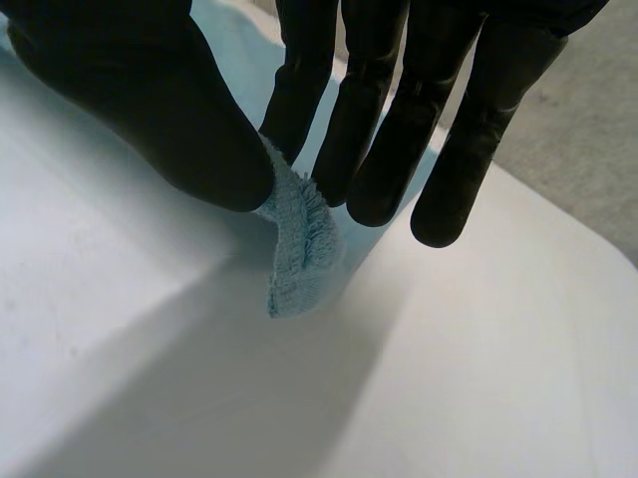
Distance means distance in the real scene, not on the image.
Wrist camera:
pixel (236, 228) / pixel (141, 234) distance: 51 mm
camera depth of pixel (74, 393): 128 mm
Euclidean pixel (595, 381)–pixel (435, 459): 179 mm
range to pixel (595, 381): 273 mm
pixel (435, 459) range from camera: 169 mm
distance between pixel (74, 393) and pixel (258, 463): 66 mm
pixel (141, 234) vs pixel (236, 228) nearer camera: Pixel (141, 234)
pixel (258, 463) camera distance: 136 mm
